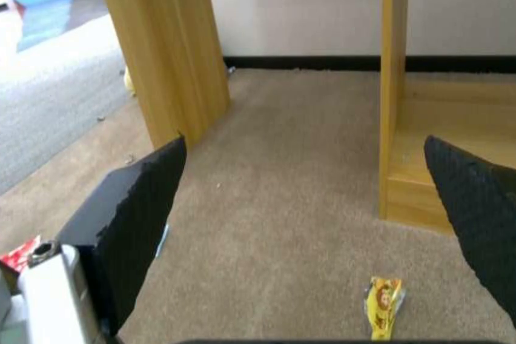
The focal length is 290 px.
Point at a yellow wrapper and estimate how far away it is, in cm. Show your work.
Position in the image: (383, 306)
Opposite edges: (365, 304), (397, 312)
Apparent span = √((397 − 365)² + (312 − 304)²) = 33 px
Physical span ≈ 5.2 cm
Depth = focal length × physical span / apparent span = 290 × 5.2 / 33 = 45.7 cm
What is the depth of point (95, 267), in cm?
7.3
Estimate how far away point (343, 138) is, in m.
0.90
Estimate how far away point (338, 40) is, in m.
1.21
